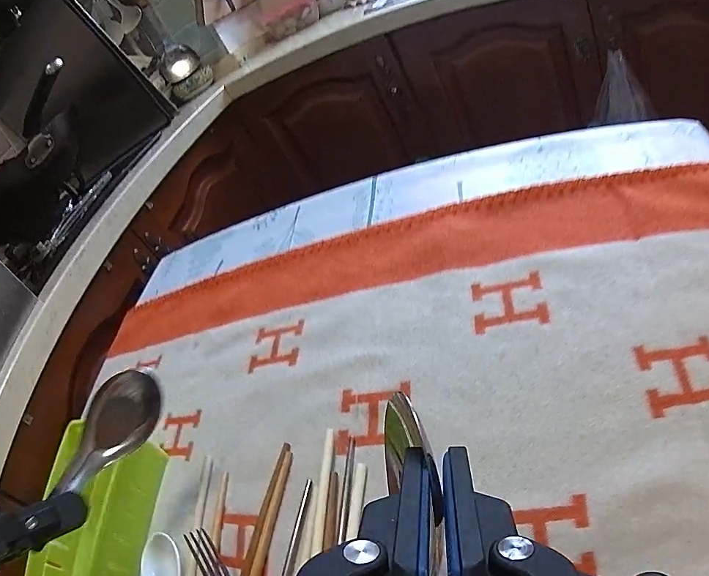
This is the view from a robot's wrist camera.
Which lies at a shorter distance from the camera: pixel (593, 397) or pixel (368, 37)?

Pixel (593, 397).

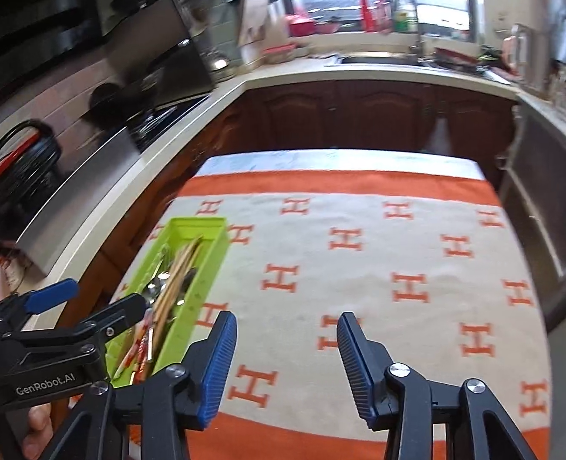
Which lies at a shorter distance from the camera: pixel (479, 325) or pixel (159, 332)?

Pixel (479, 325).

